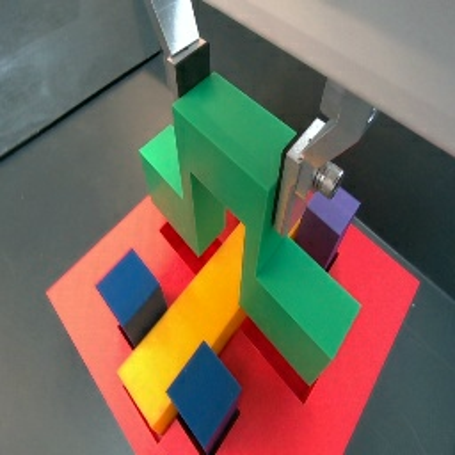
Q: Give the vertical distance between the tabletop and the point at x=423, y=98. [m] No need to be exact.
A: 0.23 meters
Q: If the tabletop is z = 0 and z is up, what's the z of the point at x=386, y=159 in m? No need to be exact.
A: 0.07 meters
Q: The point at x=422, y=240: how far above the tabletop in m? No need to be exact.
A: 0.03 meters
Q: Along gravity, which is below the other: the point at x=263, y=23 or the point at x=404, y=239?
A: The point at x=404, y=239
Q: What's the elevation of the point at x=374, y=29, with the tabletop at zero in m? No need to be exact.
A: 0.24 meters
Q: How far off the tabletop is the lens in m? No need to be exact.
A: 0.27 meters
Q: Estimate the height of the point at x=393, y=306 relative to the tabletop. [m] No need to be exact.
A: 0.05 meters
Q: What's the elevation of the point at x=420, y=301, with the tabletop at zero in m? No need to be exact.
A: 0.00 meters
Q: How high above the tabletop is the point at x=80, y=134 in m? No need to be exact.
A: 0.00 meters
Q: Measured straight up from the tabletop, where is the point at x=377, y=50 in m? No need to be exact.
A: 0.24 meters
